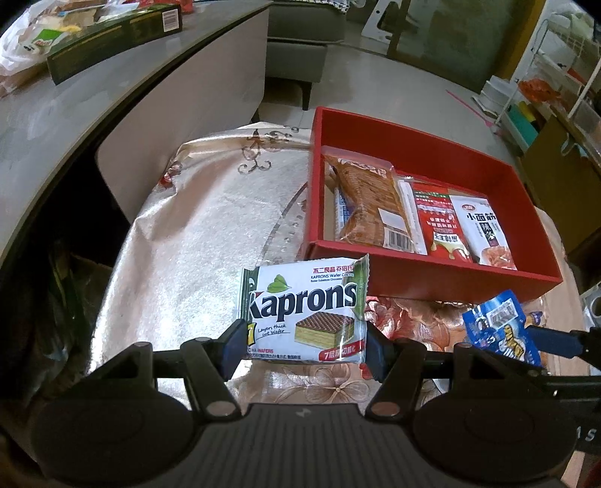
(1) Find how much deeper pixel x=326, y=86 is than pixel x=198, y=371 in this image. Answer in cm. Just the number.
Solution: 90.6
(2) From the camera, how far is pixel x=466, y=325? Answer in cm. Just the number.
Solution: 16.1
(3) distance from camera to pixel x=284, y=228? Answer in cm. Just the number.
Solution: 26.9
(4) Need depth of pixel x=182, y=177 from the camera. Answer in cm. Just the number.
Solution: 25.0
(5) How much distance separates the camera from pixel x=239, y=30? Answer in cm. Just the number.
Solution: 34.9
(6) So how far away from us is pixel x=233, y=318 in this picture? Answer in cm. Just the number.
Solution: 21.5
